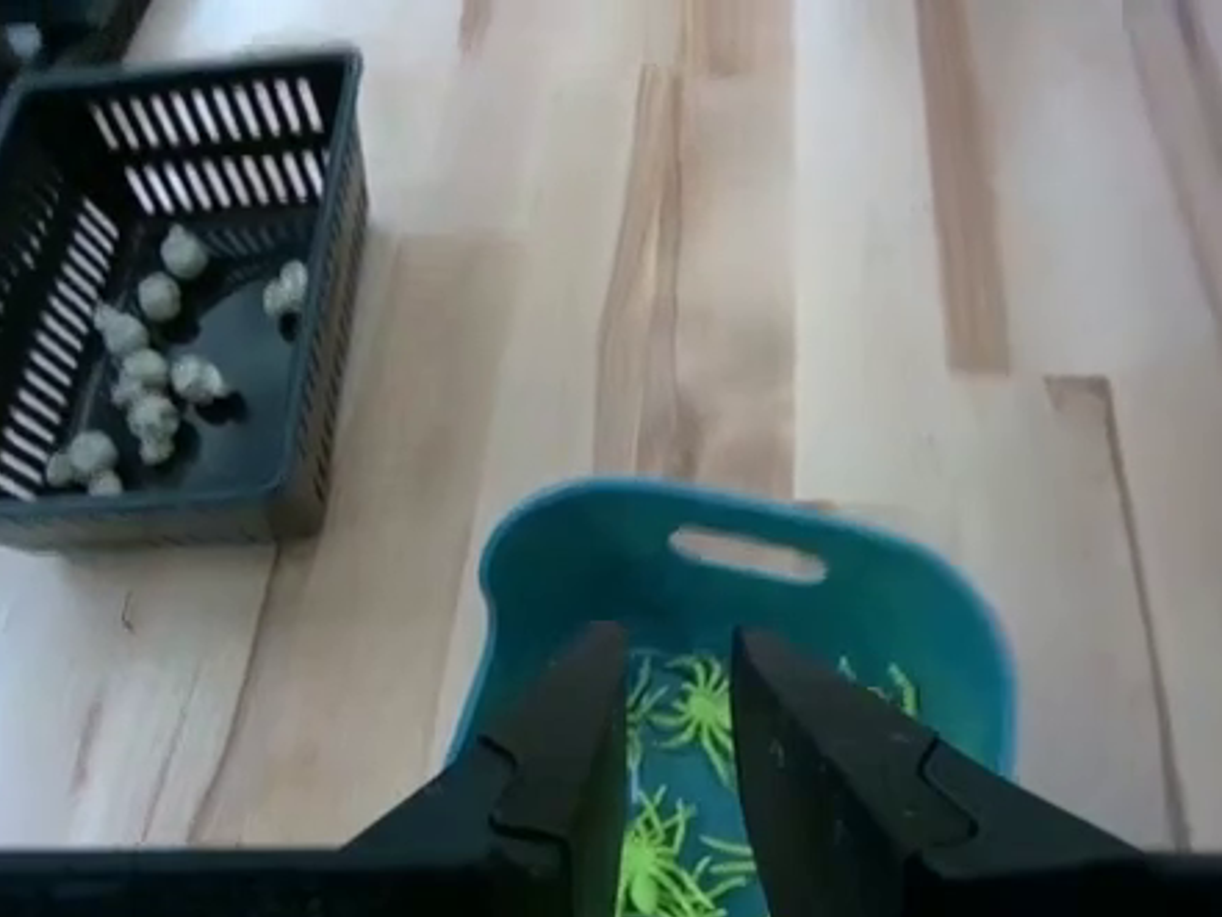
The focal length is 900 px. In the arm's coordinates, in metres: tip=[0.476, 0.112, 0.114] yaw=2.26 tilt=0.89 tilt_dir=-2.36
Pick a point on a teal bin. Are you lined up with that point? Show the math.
Teal bin: pixel (536, 569)
Going straight down, the gripper lands at: (701, 831)
Error right in the picture ≈ -0.032 m
Error up in the picture ≈ 0.048 m
Picture right, in the arm's axes = (cos(yaw), sin(yaw)) = (cos(2.26), sin(2.26)) = (-0.636, 0.772)
Picture up, in the arm's axes = (-sin(yaw), cos(yaw)) = (-0.772, -0.636)
Move = error right × picture right + error up × picture up = -0.032 × (-0.636, 0.772) + 0.048 × (-0.772, -0.636) = (-0.017, -0.055) m
New position = tip + move = (0.476, 0.112) + (-0.017, -0.055) = (0.459, 0.057) m
Length of the move = √((-0.017)² + (-0.055)²) = 0.058 m
Lined up (within 0.02 m)? 0.058 ≥ 0.02, so no
